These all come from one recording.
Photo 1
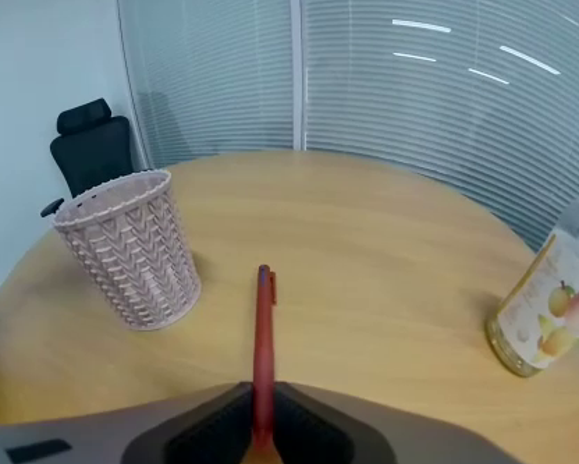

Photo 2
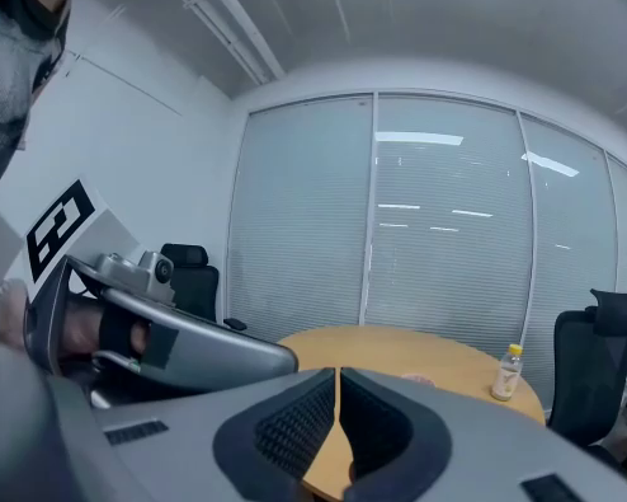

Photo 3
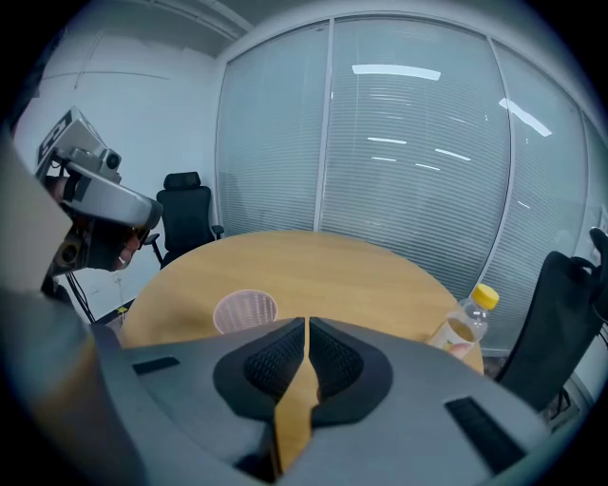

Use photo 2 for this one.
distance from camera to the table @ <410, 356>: 64.5 cm
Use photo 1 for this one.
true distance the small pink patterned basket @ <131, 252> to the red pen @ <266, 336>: 10.0 cm
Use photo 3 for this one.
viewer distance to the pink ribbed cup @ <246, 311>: 20.9 cm
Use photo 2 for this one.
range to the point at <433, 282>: 96.8 cm
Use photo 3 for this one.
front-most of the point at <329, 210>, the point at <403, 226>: the point at <403, 226>
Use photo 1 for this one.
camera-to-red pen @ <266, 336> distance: 12.5 cm
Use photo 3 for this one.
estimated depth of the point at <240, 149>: 94.8 cm
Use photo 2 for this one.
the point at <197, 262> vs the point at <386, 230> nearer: the point at <386, 230>
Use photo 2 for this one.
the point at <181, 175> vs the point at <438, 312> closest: the point at <438, 312>
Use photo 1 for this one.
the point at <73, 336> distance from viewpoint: 11.1 cm
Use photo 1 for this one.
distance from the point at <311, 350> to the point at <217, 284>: 10.3 cm
